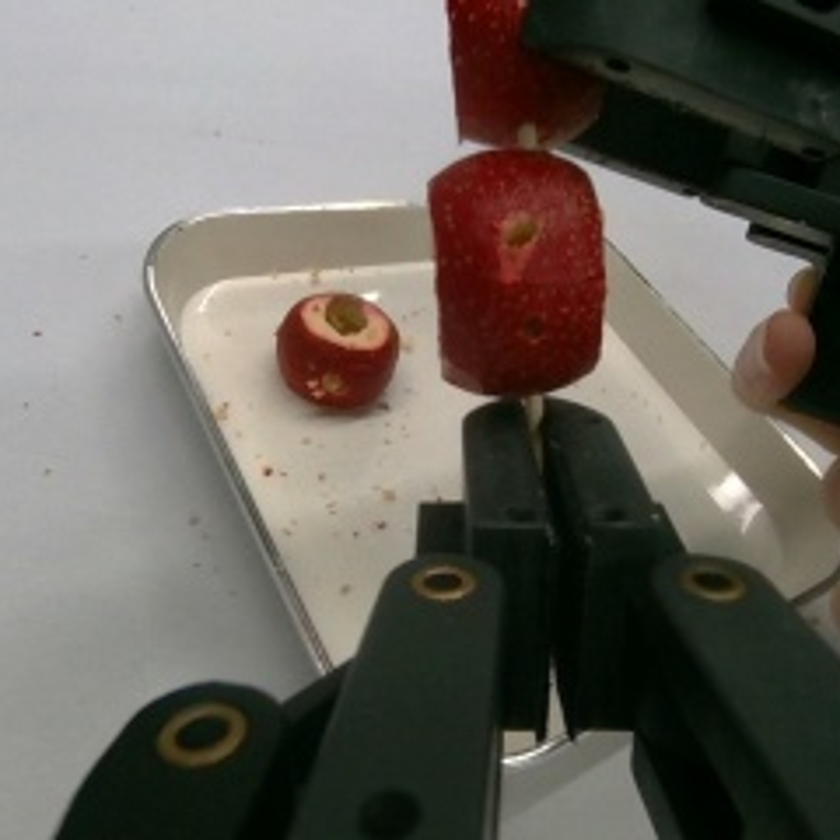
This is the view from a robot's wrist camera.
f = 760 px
Width of the red hawthorn fruit at 516,211 please. (Unit: centimetres) Format: JSON
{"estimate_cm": 1.9}

What's the physical length of the red hawthorn fruit at 516,211 in centimetres? Format: JSON
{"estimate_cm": 2.8}

Figure out whether the white tray or the red hawthorn fruit at 516,211 is nearer the camera. Format: JSON
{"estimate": "red hawthorn fruit"}

